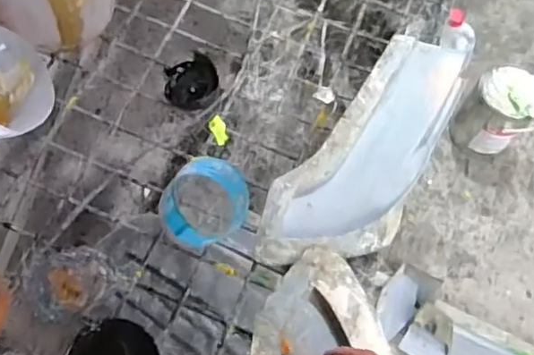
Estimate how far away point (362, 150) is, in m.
0.66
